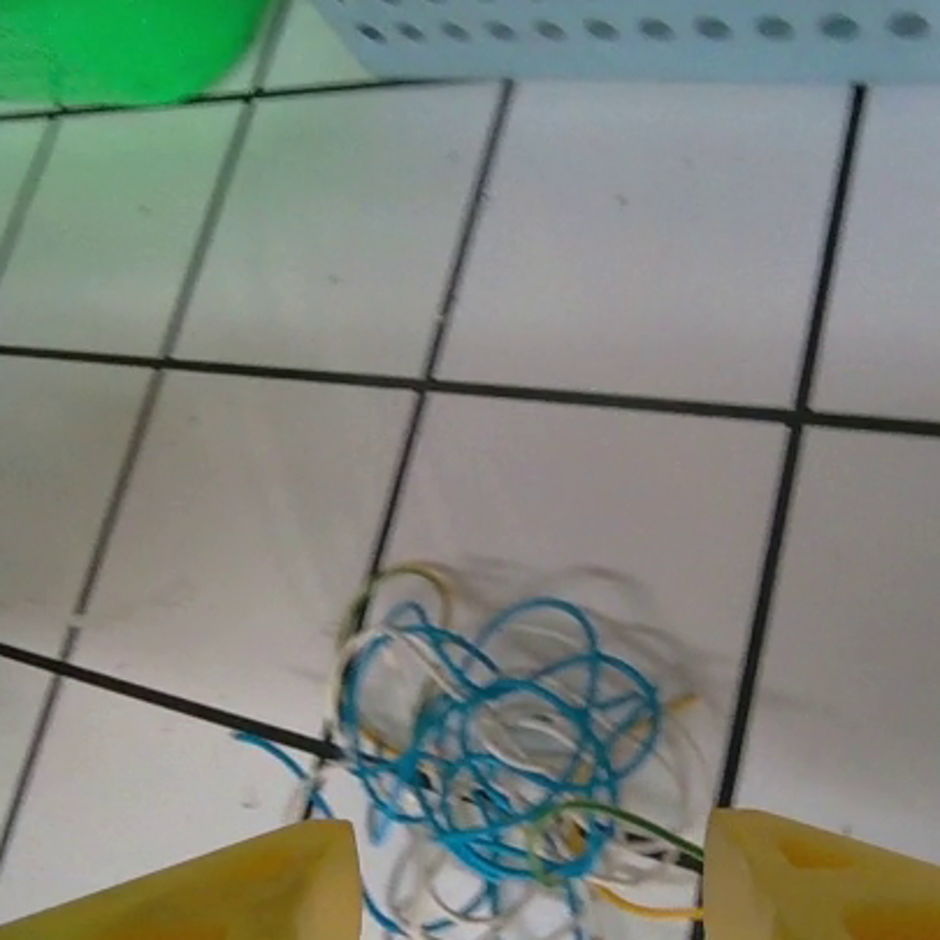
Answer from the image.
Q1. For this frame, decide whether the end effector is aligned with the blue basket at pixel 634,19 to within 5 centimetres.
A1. nope

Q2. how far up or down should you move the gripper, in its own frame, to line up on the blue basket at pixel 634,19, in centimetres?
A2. Go 8.4 centimetres up.

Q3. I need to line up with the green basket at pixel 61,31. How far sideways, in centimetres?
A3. 13.8 centimetres to the left, roughly.

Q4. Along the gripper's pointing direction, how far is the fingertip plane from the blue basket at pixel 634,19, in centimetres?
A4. Approximately 18.7 centimetres.

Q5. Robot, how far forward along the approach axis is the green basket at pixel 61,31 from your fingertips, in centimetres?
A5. That'd be 24.5 centimetres.

